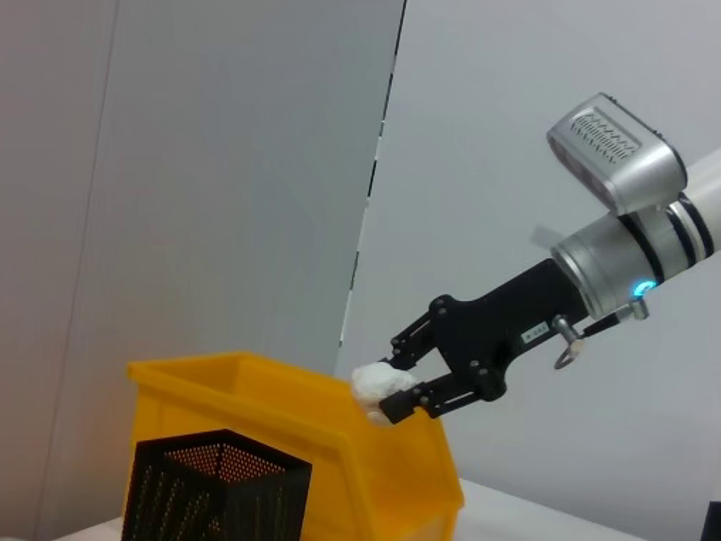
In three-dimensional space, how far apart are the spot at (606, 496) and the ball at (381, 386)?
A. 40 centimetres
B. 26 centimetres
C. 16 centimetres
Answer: A. 40 centimetres
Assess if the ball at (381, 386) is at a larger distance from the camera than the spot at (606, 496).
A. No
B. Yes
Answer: A. No
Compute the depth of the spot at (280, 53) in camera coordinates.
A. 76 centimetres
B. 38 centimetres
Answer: A. 76 centimetres
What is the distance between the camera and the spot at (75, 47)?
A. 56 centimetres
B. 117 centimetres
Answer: A. 56 centimetres
